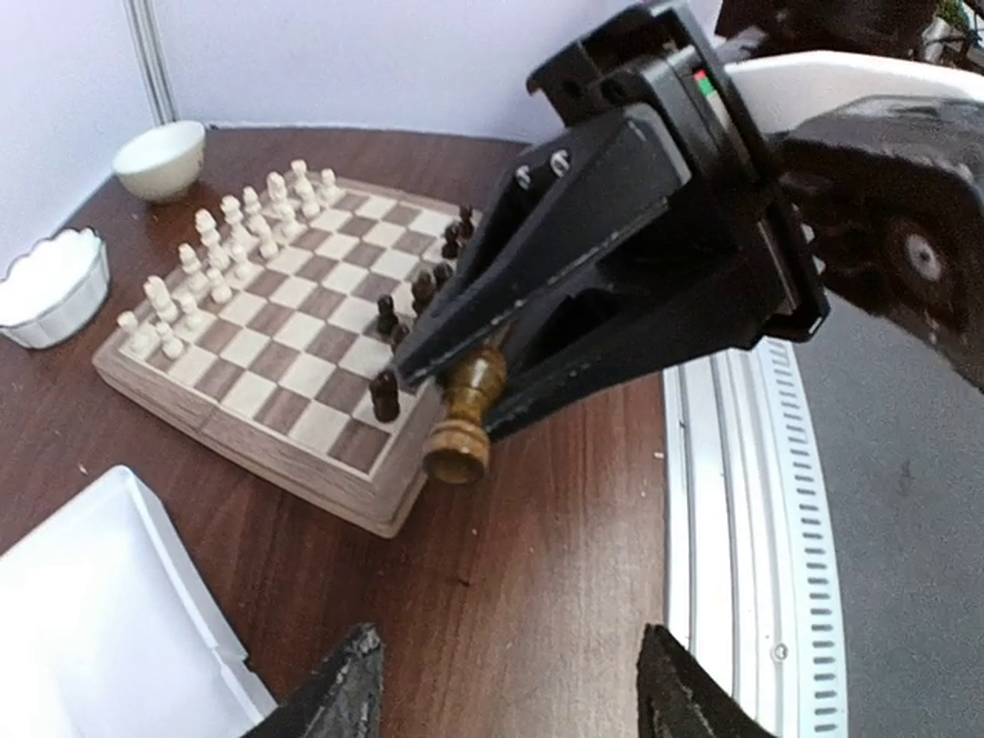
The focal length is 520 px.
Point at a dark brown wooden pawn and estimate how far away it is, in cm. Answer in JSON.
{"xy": [458, 446], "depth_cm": 10.2}
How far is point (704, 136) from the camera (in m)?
0.101
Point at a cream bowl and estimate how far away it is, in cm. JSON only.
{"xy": [159, 165], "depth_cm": 42.6}
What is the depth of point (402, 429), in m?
0.310
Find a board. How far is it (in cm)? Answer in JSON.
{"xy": [268, 383], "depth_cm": 32.0}
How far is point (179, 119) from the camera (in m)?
0.658
